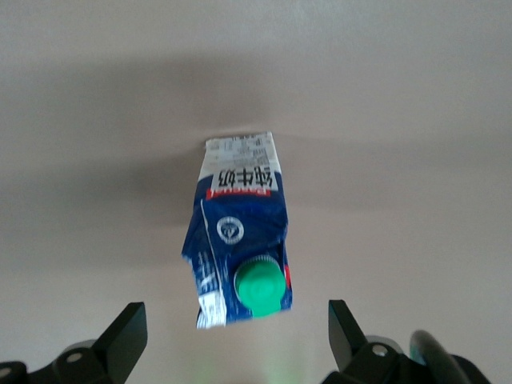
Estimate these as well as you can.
pre-approach TCP alignment for the green cap at (259, 287) - right: 1.2 cm, then up: 0.1 cm
the green cap at (259, 287) forward separation from fingertips along the gripper's axis - 2.1 cm
